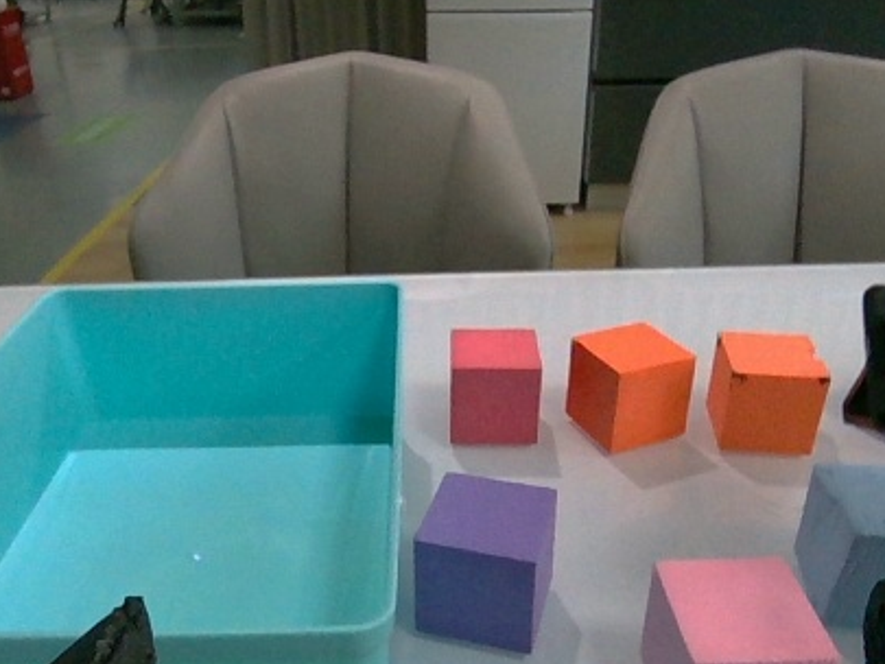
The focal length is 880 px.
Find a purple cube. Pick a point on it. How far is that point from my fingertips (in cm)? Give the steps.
Where the fingertips would meet: at (482, 591), depth: about 10.2 cm
Purple cube: at (486, 536), depth: about 40.4 cm
Forward = object depth - fingertip depth = 40.4 - 10.2 = 30.2 cm
Right of the fingertips: about 2.8 cm
Down from the fingertips: about 3.8 cm
Straight-line distance = sqrt(forward^2 + right^2 + down^2) = sqrt(30.2^2 + 2.8^2 + 3.8^2) = 30.6 cm
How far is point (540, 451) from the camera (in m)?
0.590
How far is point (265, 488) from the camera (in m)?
0.558
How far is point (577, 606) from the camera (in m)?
0.457
